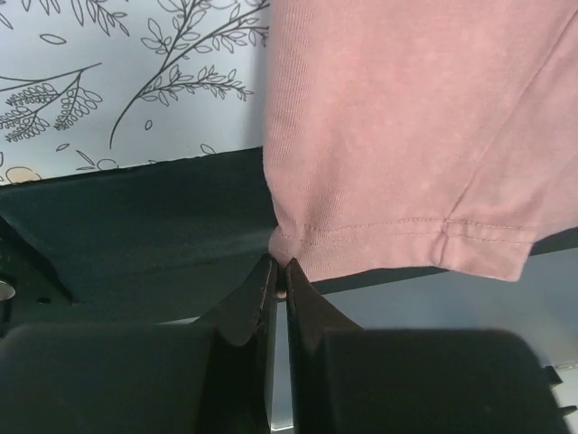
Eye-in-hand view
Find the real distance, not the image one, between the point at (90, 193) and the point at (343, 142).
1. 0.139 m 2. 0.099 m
2. 0.099 m
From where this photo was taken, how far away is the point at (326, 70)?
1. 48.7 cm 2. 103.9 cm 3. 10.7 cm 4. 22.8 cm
3. 10.7 cm
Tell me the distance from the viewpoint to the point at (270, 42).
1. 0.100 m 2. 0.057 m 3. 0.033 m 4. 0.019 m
1. 0.100 m
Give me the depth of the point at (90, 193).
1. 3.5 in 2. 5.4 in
2. 5.4 in
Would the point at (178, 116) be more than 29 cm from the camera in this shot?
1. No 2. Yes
1. No
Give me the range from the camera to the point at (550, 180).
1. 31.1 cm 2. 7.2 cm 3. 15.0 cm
3. 15.0 cm
